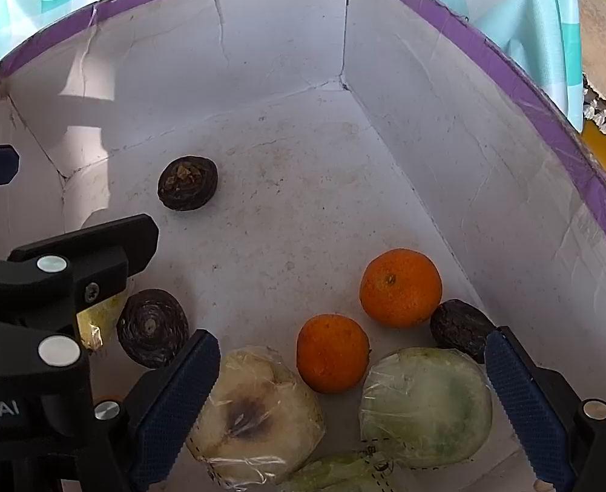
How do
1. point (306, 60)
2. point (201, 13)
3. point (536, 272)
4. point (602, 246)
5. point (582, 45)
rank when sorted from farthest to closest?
point (582, 45) > point (306, 60) > point (201, 13) > point (536, 272) > point (602, 246)

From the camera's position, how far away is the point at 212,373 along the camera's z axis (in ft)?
0.316

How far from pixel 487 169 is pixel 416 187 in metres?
0.069

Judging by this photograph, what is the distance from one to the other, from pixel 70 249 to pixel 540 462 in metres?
0.119

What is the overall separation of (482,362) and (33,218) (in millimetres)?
264

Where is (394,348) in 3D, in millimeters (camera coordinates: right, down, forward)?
(46, 53, 184)

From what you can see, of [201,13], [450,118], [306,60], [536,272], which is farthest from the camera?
[306,60]

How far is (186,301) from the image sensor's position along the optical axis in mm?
201

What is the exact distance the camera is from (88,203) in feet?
0.761

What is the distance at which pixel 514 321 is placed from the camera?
16.6 centimetres

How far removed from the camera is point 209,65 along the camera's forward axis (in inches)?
8.98

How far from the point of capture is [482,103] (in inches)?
5.67

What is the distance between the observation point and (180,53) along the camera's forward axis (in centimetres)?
21.3

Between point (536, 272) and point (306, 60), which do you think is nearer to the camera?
point (536, 272)

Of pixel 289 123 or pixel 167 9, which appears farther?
pixel 289 123

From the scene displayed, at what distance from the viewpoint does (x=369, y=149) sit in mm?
241

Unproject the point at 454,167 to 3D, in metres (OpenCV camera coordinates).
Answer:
(0.079, -0.041, 0.180)

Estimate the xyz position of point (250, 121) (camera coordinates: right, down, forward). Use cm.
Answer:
(-3.9, -8.8, 25.4)

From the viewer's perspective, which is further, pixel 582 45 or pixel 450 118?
pixel 582 45

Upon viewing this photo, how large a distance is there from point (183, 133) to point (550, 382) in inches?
10.24

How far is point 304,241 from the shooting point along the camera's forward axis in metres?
0.214

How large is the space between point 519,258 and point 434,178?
0.074 metres
